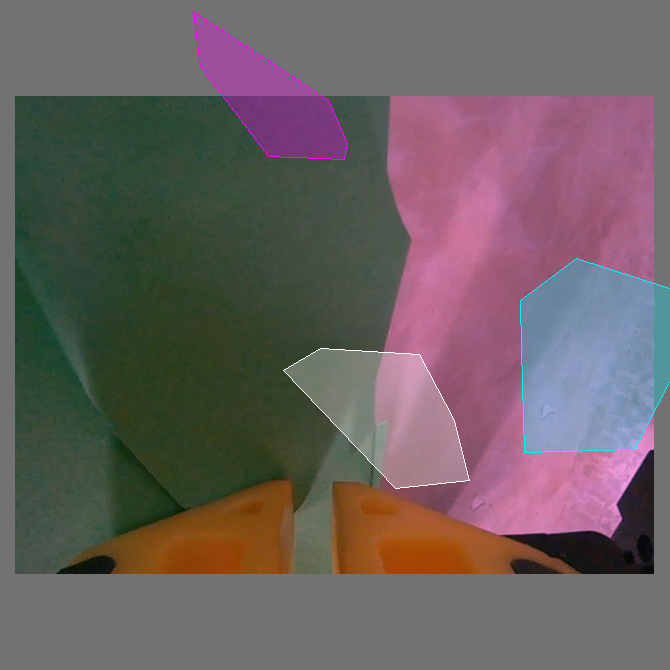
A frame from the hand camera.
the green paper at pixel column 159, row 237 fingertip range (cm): 5.7
